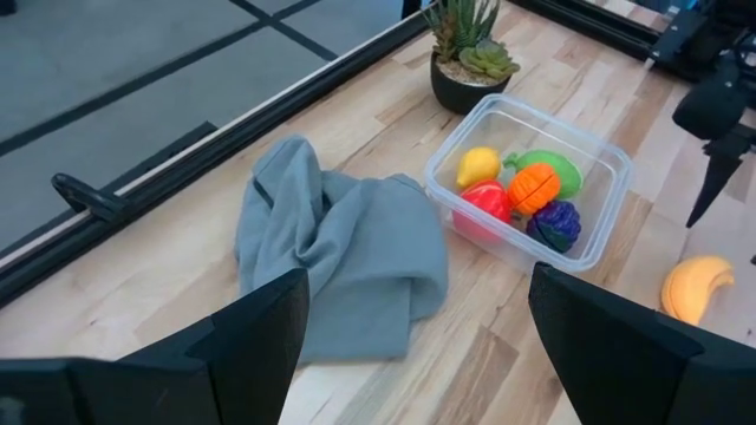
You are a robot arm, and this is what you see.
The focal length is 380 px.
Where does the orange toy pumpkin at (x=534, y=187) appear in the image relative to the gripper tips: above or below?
The orange toy pumpkin at (x=534, y=187) appears above the gripper tips in the image.
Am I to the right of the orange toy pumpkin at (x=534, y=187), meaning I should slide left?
no
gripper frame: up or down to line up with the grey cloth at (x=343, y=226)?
Move the gripper down.
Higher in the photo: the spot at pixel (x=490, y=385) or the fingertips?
In the photo, the fingertips appear higher than the spot at pixel (x=490, y=385).
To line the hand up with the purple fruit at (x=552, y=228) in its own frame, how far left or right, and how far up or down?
Move 14.9 centimetres right and 7.8 centimetres down.
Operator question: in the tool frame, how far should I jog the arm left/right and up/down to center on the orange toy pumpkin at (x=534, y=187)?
Go 13.6 centimetres right and 4.3 centimetres down.
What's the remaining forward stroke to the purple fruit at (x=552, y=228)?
About 23.8 centimetres along the axis.
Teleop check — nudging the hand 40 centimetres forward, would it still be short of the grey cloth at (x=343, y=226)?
no
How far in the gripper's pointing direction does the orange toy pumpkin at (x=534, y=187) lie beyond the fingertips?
Around 25.9 centimetres to go.
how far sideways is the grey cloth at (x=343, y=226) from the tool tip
About 4.2 centimetres left, I think.
